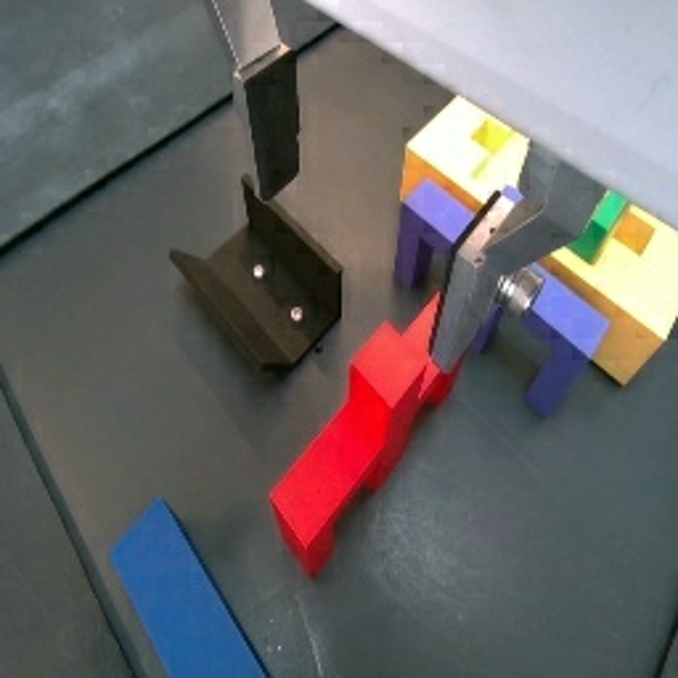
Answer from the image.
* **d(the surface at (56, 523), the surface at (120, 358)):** 11 cm
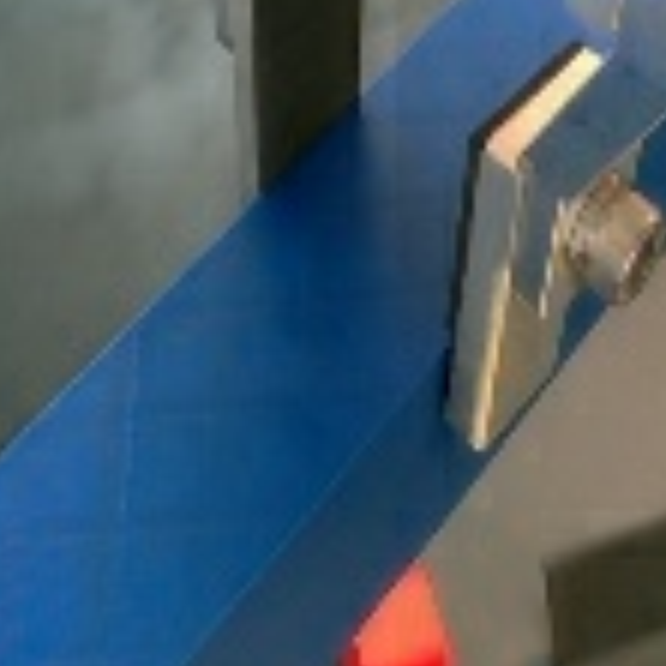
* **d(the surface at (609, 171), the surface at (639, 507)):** 38 cm
